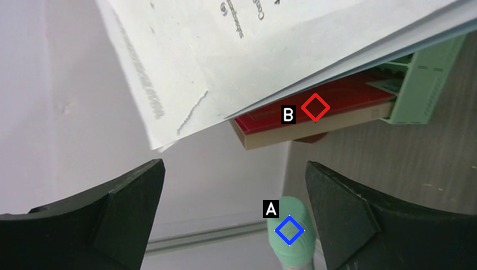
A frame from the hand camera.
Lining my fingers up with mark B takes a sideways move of 10.3 cm to the right.
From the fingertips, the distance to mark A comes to 10.4 cm.
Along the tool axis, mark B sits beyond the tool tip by 14.8 cm.
